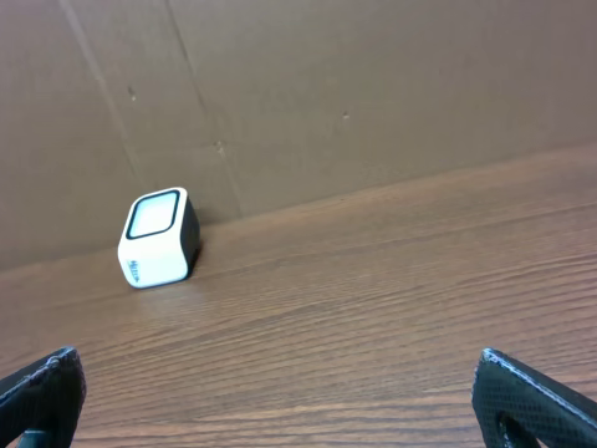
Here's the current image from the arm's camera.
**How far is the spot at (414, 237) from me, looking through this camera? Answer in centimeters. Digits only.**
47.7

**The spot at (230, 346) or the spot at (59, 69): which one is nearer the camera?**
spot at (230, 346)

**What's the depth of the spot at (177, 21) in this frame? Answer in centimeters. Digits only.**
53.8

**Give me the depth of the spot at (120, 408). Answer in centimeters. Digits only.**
34.8

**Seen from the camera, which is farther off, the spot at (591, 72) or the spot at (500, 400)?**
spot at (591, 72)

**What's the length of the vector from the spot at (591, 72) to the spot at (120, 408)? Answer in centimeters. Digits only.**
68.2

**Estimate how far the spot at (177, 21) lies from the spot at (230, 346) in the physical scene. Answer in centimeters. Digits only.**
43.4

